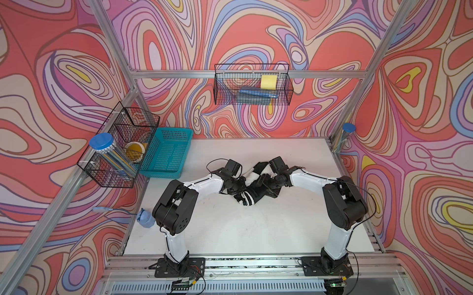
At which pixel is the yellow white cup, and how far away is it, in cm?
(135, 151), 71.5 cm
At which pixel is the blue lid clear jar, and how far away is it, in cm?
(103, 143), 57.4 cm
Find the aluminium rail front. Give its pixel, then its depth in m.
(261, 268), 0.762 m
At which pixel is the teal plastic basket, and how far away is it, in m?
(165, 156), 1.129 m
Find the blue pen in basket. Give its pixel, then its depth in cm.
(252, 92), 89.4 cm
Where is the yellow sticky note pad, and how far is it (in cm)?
(267, 82), 90.9 cm
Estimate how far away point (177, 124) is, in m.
1.179
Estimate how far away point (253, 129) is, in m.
1.219
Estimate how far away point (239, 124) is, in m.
1.181
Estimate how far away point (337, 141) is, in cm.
111.9
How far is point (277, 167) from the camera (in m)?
0.784
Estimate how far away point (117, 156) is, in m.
0.631
